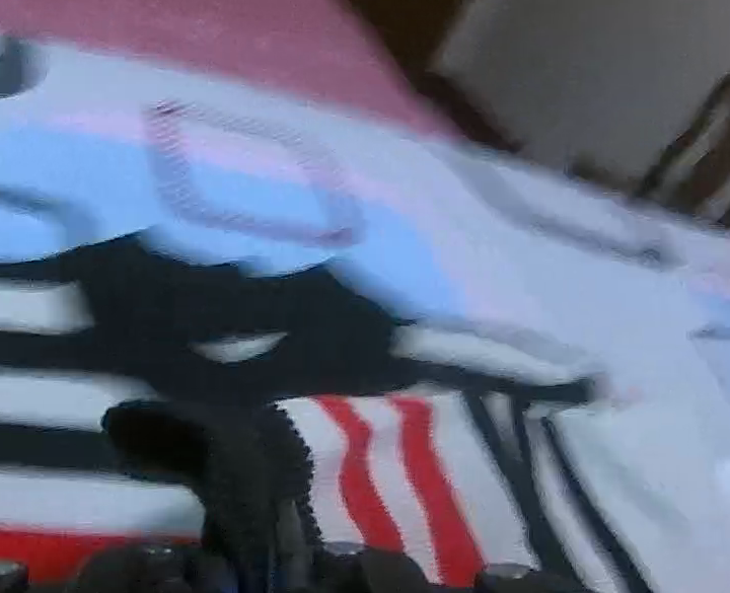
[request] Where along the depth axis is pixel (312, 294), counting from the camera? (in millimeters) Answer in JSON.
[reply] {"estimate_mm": 334}
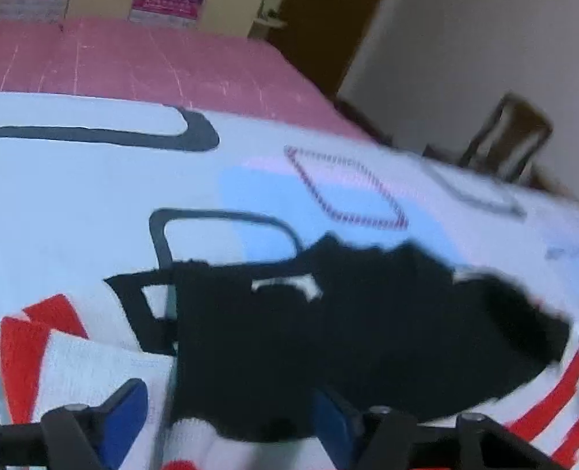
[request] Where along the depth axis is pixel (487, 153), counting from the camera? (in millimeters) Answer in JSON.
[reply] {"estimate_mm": 2476}
